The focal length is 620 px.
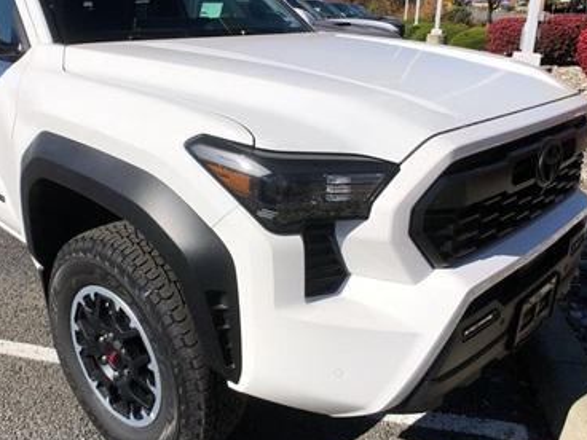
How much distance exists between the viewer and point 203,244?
1.60 m

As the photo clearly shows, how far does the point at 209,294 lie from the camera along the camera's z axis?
5.36ft

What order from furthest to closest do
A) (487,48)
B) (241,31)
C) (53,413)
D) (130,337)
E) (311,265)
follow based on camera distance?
(487,48) > (241,31) > (53,413) > (130,337) > (311,265)

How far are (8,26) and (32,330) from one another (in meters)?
1.48

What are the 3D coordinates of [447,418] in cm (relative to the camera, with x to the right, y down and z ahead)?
(61, 80, 260)

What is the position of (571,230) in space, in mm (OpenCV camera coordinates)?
(939, 33, 2233)

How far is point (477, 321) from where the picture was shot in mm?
1745

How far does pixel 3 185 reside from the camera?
2.54 m

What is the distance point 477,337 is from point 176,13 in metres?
1.99

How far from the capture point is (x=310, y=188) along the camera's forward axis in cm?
156

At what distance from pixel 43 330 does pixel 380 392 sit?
199 cm

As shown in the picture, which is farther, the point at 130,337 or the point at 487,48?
the point at 487,48

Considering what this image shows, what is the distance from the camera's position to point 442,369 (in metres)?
1.71

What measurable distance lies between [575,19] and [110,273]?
12.9m

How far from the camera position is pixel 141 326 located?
1888 mm

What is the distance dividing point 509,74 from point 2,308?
8.89 feet

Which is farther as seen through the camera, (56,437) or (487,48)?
(487,48)

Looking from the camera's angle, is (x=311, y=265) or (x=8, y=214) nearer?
(x=311, y=265)

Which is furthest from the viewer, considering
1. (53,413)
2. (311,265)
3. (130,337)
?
(53,413)

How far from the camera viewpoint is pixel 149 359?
2.02m

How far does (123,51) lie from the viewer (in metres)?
2.20

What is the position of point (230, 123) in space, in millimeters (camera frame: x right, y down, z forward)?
(-172, -259, 1641)

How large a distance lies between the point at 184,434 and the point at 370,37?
2.13m
